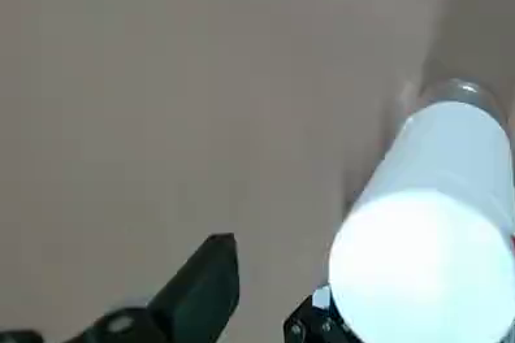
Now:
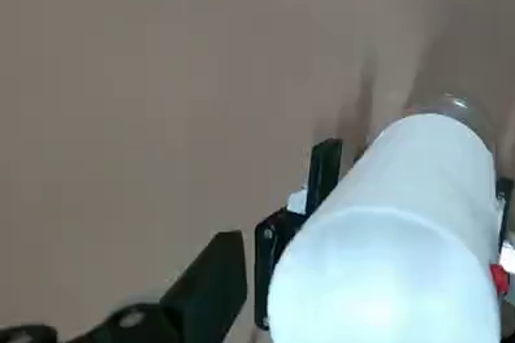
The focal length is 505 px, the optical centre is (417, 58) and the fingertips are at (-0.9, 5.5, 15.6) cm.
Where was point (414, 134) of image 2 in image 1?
[434, 120]
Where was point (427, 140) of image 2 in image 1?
[446, 126]
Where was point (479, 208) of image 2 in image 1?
[498, 186]
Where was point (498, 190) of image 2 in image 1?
[514, 177]
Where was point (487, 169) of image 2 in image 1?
[503, 148]
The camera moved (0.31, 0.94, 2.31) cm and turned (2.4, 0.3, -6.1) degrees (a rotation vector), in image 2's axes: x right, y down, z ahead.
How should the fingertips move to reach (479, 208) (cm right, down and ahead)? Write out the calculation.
Match in image 1: (498, 186)
Lens distortion: small
Corrected for the turn = (498, 186) rotated by (-2.4, -0.3, 6.1) degrees = (481, 216)
Disparity in y = 216 - 208 = 8 px, too small to triangulate
Estimated depth ≈ 14.3 cm
Right of the camera = (x - centre x) · depth / focal length = (479 - 417) · 14.3 / 505 = 1.8 cm
Down from the camera = (y - centre y) · depth / focal length = (208 - 58) · 14.3 / 505 = 4.2 cm
From the fingertips = (right, down, depth) - fingertips = (1.8, 4.2, 14.3) - (-0.9, 5.5, 15.6) = (2.7, -1.3, -1.3) cm
Between the fingers? maybe
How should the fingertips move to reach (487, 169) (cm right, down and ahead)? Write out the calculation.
Match in image 1: (503, 148)
Lens distortion: small
Corrected for the turn = (503, 148) rotated by (-2.4, -0.3, 6.1) degrees = (490, 178)
Disparity in y = 178 - 169 = 9 px, too small to triangulate
Estimated depth ≈ 18.7 cm
Right of the camera = (x - centre x) · depth / focal length = (487 - 417) · 18.7 / 505 = 2.6 cm
Down from the camera = (y - centre y) · depth / focal length = (169 - 58) · 18.7 / 505 = 4.1 cm
From the fingertips = (right, down, depth) - fingertips = (2.6, 4.1, 18.7) - (-0.9, 5.5, 15.6) = (3.5, -1.4, 3.1) cm
Between the fingers? no
